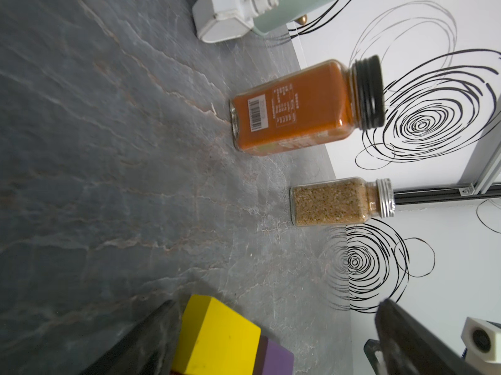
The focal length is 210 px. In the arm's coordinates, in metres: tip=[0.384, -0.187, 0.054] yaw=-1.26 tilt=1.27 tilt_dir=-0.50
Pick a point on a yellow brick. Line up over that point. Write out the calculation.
Yellow brick: pixel (215, 337)
Where the gripper would land: (214, 301)
Gap right in the image ≈ 0.003 m
Gap up in the image ≈ -0.017 m
Image right, in the arm's axes = (cos(yaw), sin(yaw)) = (cos(-1.26), sin(-1.26)) = (0.306, -0.952)
Image up, in the arm's axes = (-sin(yaw), cos(yaw)) = (0.952, 0.306)
Move = gap right × image right + gap up × image up = 0.003 × (0.306, -0.952) + (-0.017) × (0.952, 0.306) = (-0.015, -0.008) m
Goal = tip + move = (0.384, -0.187) + (-0.015, -0.008) = (0.369, -0.195) m
Length of the move = √((-0.015)² + (-0.008)²) = 0.017 m
Lined up already (within 0.02 m)? 0.017 < 0.02, so yes
